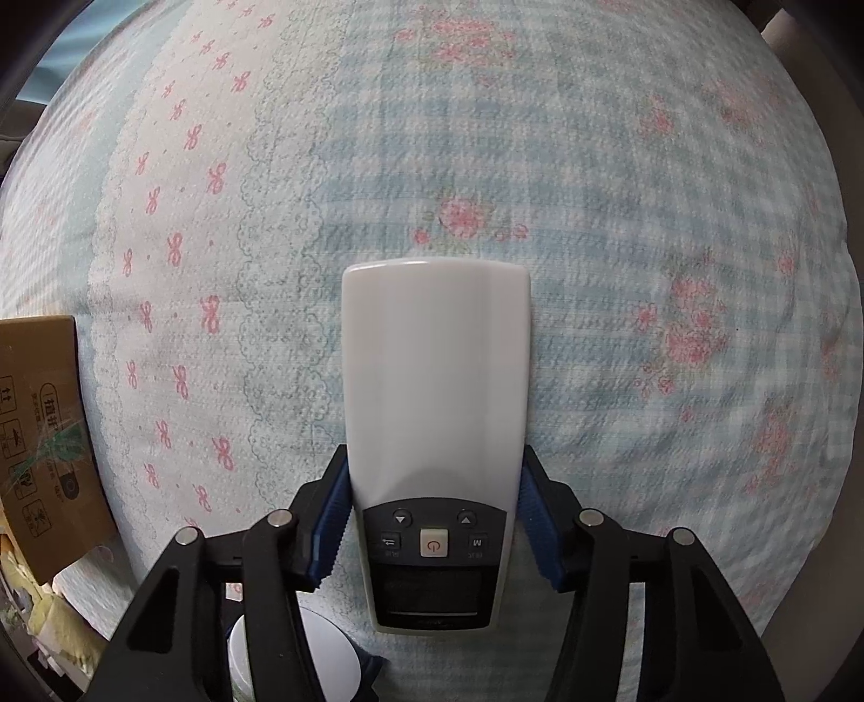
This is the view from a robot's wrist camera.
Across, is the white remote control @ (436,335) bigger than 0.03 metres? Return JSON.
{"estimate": true}
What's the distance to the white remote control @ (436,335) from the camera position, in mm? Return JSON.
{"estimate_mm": 95}
